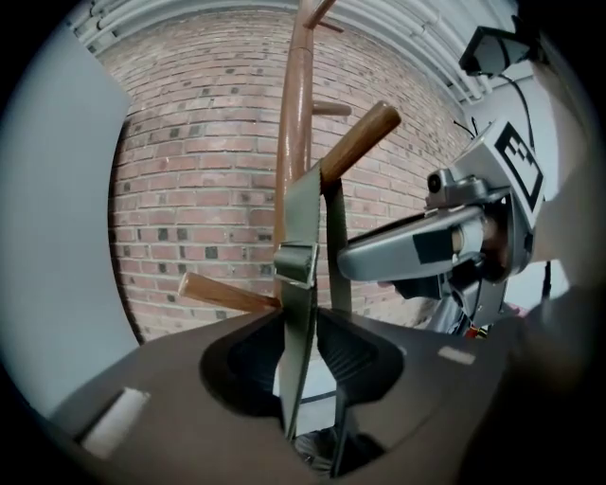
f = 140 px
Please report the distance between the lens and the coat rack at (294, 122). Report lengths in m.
It's roughly 0.115 meters from the lens.
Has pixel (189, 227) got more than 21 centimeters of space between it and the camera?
yes
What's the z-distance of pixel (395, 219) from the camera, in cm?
56.7 centimeters or so.
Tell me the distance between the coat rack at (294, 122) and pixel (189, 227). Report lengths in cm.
roughly 45.0 centimeters
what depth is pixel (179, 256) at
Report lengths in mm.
Somewhere near 389 millimeters.
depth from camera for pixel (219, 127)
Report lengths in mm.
Approximately 355 millimeters.
